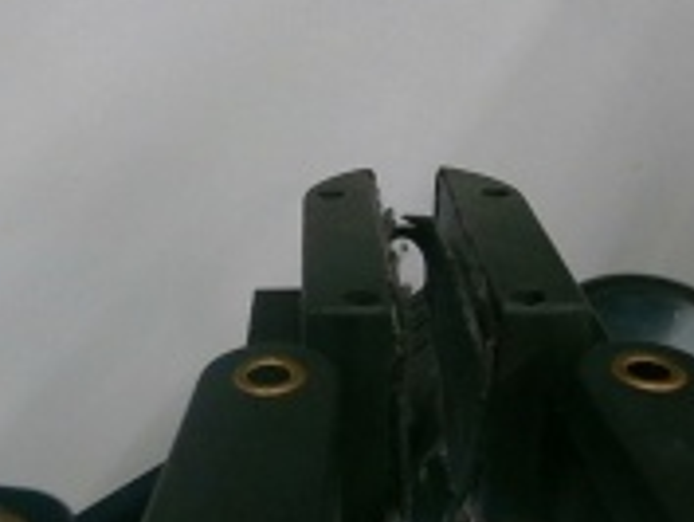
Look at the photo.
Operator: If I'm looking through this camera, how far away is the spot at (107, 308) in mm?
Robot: 215 mm.
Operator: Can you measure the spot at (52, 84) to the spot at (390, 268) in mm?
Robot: 181 mm.
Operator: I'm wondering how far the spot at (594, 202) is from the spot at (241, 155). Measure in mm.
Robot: 108 mm.
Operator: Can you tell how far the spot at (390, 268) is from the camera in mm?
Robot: 93 mm.
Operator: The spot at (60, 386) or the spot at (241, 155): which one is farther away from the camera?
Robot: The spot at (241, 155).
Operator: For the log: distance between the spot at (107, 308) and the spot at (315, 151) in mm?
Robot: 76 mm.
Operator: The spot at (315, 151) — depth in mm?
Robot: 250 mm.
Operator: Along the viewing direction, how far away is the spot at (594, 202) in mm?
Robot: 262 mm.
